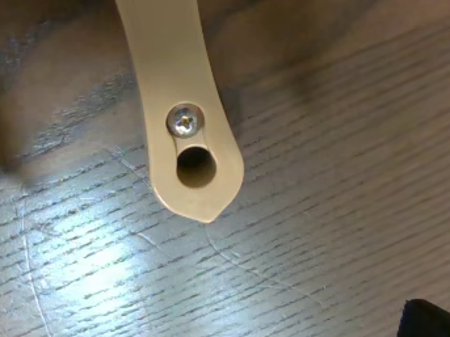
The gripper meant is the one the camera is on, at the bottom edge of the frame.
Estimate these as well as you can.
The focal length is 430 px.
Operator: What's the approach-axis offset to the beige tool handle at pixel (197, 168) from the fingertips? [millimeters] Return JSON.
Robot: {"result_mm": 33}
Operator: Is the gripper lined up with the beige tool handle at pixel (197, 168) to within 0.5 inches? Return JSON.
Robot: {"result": false}
